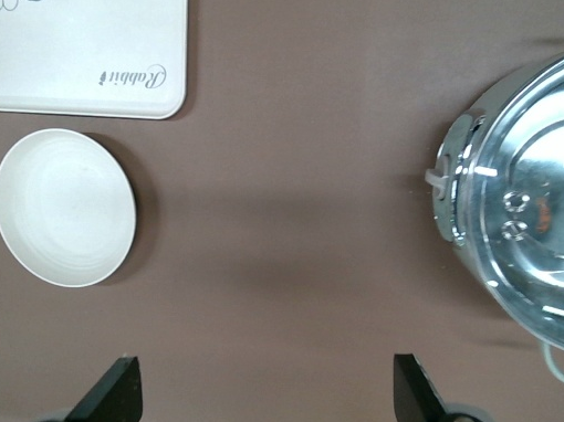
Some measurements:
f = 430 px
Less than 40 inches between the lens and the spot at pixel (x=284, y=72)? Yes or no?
Yes.
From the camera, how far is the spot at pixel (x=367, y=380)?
I'd say 19.8 inches.
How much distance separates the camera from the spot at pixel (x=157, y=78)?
About 19.7 inches.
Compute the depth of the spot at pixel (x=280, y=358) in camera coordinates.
I'd say 20.7 inches.
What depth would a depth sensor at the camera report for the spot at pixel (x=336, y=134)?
Approximately 18.4 inches.
